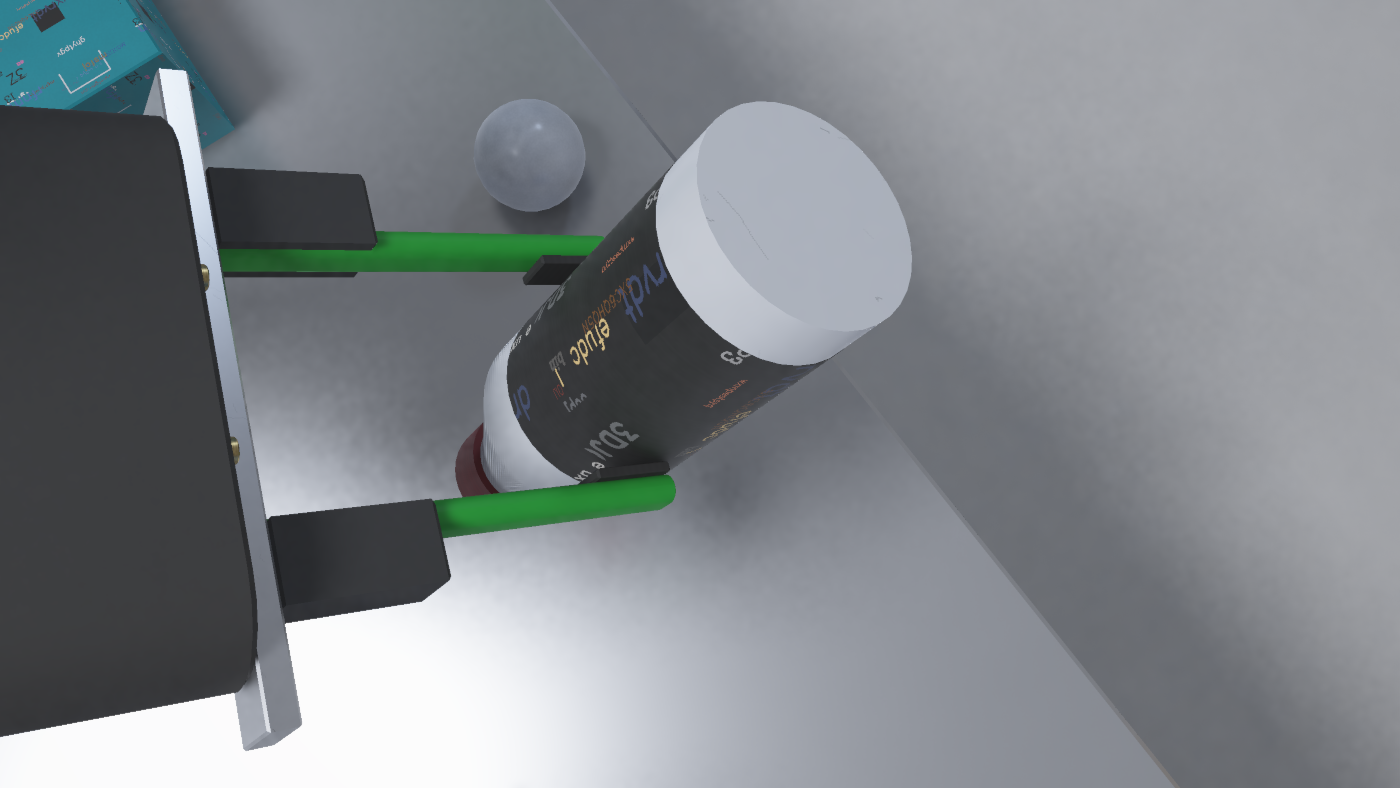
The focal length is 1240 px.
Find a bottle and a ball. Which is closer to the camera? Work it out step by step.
Bottle: pixel (696, 305), depth ≈ 22.6 cm
Ball: pixel (529, 155), depth ≈ 45.9 cm
Compare the depths: 22.6 < 45.9
Answer: bottle
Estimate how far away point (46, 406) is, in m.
0.199
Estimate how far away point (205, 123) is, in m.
0.489
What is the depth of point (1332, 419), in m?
1.110
